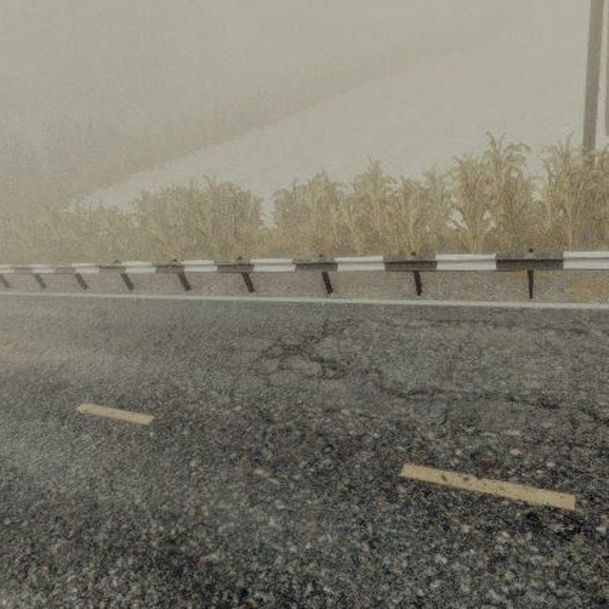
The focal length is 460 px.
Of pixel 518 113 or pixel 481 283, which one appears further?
pixel 518 113

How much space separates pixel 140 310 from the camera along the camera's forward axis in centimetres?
1108

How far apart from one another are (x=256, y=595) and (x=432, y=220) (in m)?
8.38

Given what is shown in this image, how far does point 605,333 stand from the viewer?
6.00 meters

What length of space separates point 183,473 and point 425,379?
3475mm

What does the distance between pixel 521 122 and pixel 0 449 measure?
67.3 ft

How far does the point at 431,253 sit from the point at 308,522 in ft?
22.0

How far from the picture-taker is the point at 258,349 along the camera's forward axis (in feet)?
26.7

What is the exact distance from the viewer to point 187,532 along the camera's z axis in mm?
5258

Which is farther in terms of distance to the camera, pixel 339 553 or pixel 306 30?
pixel 306 30

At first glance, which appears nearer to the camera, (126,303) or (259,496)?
(259,496)

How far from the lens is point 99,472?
259 inches

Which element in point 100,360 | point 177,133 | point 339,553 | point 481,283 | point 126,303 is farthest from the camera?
point 177,133

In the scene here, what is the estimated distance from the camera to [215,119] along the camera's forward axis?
106 ft

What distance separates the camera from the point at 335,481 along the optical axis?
17.1 feet

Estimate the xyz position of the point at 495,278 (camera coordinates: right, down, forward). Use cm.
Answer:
(362, -49, 834)

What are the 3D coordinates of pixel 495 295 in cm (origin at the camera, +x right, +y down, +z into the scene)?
(339, -16, 781)

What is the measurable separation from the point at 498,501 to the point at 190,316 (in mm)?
7373

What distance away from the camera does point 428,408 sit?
5.74 m

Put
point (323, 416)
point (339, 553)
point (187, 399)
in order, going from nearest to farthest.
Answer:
point (339, 553)
point (323, 416)
point (187, 399)

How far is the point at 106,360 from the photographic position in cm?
932
